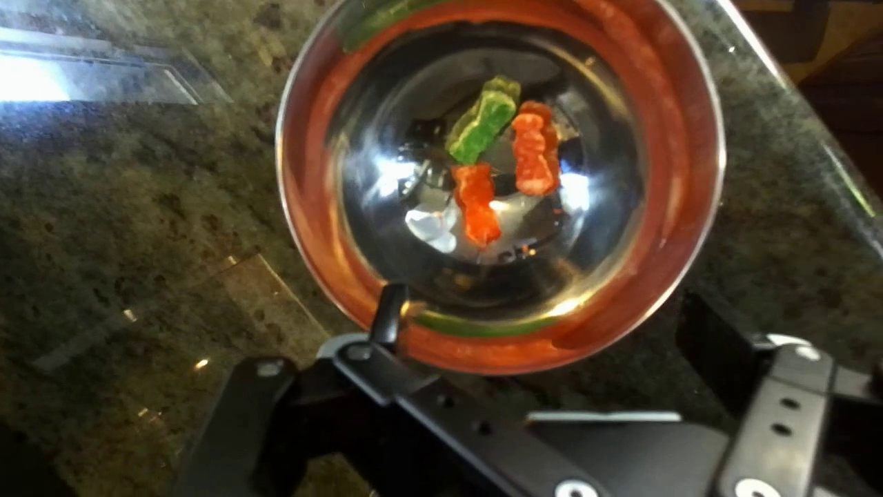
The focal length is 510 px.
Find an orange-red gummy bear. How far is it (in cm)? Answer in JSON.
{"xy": [476, 206], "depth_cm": 19.4}
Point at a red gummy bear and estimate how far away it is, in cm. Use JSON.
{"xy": [537, 149], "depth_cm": 18.6}
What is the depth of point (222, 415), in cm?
9.4
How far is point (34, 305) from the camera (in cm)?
25.8
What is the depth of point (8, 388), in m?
0.277
